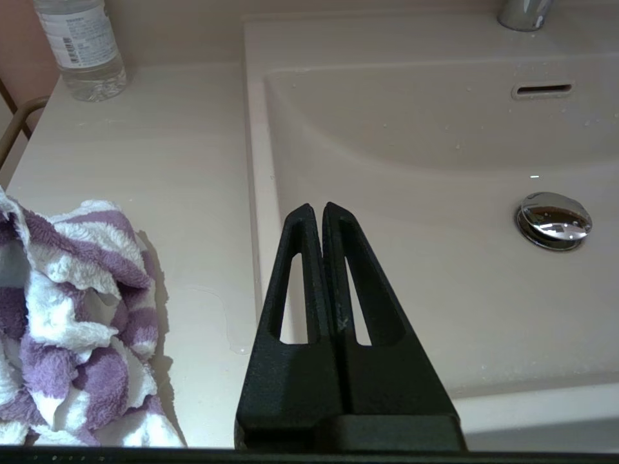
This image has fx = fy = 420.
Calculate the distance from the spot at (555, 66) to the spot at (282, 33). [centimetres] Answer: roughly 29 cm
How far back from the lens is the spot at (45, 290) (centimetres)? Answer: 18 cm, roughly.
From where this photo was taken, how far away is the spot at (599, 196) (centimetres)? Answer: It's roughly 46 cm from the lens.
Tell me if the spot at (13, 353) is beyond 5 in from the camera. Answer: Yep.
